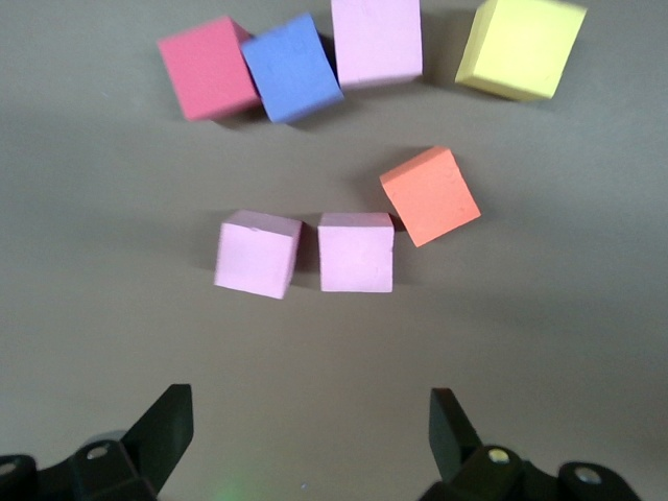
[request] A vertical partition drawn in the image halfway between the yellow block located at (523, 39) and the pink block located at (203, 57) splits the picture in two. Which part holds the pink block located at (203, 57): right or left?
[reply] left
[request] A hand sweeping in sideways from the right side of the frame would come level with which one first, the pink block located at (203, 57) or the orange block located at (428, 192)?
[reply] the orange block
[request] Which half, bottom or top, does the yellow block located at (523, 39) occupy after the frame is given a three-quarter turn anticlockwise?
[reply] bottom
